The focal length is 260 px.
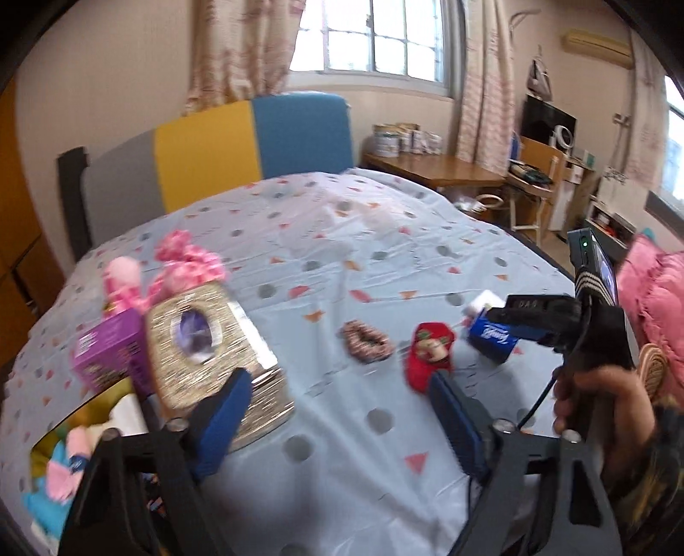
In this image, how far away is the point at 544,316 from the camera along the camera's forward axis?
164 mm

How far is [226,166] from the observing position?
30.57 inches

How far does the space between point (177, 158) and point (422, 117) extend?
1284mm

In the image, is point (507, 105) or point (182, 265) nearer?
point (182, 265)

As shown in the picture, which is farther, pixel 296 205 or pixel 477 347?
pixel 296 205

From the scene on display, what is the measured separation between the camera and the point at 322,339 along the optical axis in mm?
356

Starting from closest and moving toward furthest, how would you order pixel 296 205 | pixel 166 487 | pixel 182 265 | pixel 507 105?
pixel 166 487, pixel 182 265, pixel 296 205, pixel 507 105

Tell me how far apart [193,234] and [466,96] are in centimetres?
158.1

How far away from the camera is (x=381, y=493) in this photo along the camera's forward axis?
0.199 metres

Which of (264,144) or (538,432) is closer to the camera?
(538,432)

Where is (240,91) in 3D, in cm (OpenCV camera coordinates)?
(-40.0, -83.8, 76.1)

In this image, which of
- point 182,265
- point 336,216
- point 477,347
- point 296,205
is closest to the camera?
point 182,265

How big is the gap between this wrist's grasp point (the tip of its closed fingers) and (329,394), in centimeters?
17.8

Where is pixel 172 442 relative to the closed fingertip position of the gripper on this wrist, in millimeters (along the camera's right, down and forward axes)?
(-50, 9, -71)

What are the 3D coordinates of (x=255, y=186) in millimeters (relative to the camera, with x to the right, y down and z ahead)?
(-271, -361, 762)

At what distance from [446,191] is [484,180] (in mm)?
191

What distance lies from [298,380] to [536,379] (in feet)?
1.073

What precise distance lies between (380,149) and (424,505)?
132.2 cm

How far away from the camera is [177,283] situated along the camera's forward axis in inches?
10.70

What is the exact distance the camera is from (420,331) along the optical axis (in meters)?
0.311

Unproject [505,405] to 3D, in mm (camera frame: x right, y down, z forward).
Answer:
(206, 133, 260)

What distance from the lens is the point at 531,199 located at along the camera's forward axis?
1.471m

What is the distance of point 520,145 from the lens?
56.10 inches

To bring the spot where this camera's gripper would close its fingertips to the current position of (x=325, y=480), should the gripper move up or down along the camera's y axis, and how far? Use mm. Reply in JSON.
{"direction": "down", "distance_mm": 143}

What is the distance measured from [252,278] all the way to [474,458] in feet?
1.487

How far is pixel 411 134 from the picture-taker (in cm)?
117.5

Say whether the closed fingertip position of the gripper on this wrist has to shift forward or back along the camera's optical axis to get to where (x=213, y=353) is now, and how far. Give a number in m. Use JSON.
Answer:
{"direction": "forward", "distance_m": 0.079}
